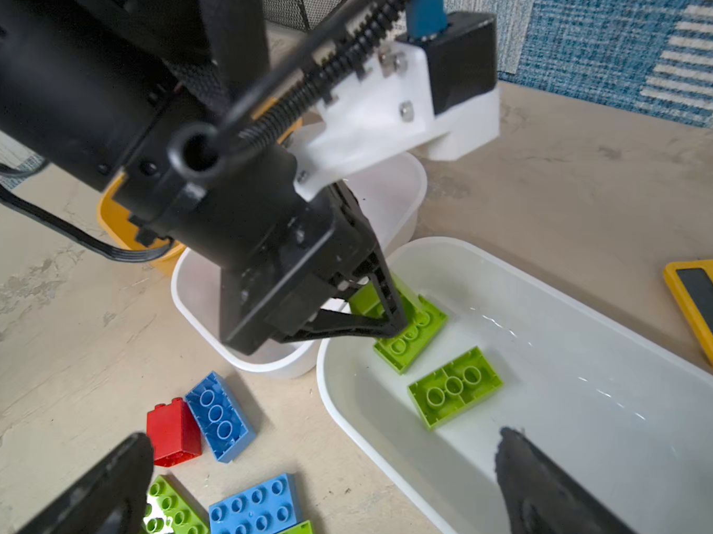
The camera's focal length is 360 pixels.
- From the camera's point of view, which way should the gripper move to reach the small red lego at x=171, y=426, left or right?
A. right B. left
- B.
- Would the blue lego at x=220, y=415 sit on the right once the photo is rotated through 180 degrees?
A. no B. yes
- B.
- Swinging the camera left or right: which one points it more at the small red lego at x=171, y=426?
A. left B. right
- A.
